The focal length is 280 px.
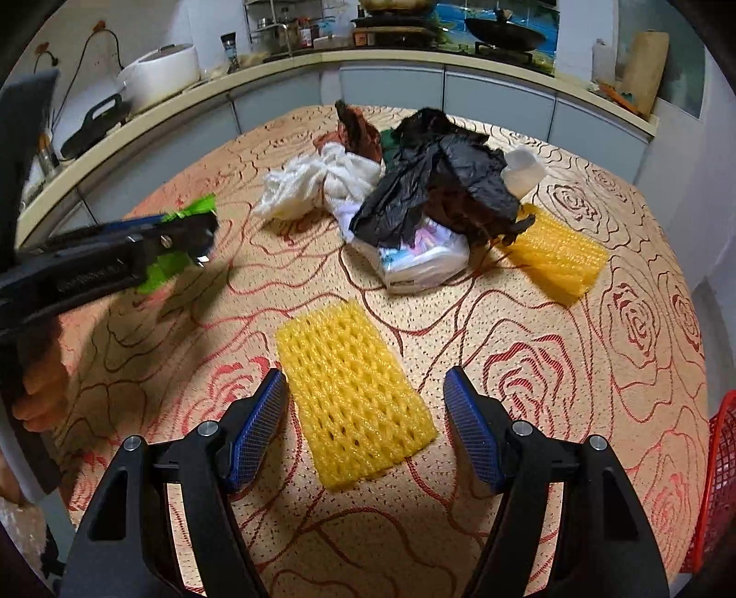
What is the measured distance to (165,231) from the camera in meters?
0.11

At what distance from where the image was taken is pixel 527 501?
4.6 centimetres

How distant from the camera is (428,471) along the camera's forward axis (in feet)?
0.33

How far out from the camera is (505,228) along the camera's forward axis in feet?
0.42

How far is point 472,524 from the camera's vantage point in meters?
0.08

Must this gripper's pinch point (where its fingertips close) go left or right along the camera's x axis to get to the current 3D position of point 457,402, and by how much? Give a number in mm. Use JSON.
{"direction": "right", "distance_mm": 34}

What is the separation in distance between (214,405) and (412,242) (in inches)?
5.06

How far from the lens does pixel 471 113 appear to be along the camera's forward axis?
71.7 cm

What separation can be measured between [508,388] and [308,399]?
0.09m

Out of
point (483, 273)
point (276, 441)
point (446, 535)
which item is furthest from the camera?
point (483, 273)

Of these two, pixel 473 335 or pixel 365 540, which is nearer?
pixel 365 540

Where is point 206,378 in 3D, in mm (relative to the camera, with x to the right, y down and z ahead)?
(-84, 41, 130)

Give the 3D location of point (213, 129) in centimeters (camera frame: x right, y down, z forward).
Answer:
(-35.9, -40.8, 50.6)

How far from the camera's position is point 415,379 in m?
0.13

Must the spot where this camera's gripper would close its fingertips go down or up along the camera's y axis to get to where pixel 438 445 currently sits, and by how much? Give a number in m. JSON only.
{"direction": "down", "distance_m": 0.024}

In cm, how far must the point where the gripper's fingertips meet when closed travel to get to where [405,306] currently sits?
4.6

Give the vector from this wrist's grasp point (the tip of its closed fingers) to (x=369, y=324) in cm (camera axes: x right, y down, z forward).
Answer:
(0.1, -2.6, 0.4)

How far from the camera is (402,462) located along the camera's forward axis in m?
0.10

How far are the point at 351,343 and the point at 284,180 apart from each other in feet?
0.38

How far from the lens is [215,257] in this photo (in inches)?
7.44

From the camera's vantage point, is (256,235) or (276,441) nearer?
(276,441)

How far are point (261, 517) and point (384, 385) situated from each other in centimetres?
8.1

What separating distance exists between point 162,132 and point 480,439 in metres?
0.67

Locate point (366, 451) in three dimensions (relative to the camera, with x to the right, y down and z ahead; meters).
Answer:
(0.000, 0.059, 0.102)

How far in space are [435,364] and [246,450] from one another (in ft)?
0.30

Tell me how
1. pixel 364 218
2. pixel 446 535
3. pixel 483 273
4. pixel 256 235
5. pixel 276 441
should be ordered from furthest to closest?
pixel 256 235 → pixel 483 273 → pixel 364 218 → pixel 276 441 → pixel 446 535

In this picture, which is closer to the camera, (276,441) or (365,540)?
(365,540)
